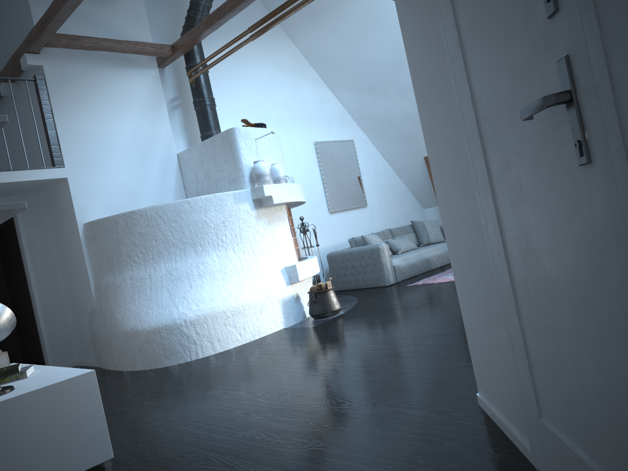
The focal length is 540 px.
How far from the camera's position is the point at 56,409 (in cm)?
269

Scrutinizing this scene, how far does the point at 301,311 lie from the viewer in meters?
6.35

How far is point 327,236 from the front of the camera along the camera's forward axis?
881cm

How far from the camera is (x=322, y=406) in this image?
306 cm

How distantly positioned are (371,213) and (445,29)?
784 centimetres

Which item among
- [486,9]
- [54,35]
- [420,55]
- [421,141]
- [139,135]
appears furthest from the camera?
[421,141]

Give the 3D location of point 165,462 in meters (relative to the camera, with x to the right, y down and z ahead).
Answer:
(-0.74, 1.13, 2.72)

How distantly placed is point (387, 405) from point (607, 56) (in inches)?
88.8

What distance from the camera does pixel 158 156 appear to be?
6.71 metres

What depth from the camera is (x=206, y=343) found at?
534 centimetres

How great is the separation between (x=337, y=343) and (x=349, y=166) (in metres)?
5.24

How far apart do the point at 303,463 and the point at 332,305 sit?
3771 mm

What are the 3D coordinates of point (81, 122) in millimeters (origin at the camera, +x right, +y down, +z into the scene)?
(-2612, -1263, 6104)

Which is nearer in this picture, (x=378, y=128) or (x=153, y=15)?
(x=153, y=15)

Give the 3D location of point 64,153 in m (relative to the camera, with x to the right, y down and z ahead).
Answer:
(-2.72, -0.89, 5.93)

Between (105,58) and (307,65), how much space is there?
362cm

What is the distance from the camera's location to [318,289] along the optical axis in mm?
6161

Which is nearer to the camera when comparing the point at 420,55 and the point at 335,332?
the point at 420,55

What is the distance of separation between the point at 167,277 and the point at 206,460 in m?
3.17

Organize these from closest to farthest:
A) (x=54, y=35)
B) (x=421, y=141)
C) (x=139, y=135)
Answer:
(x=54, y=35) < (x=139, y=135) < (x=421, y=141)

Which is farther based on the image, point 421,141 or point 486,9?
point 421,141

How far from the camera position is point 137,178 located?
648cm

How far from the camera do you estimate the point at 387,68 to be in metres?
8.56
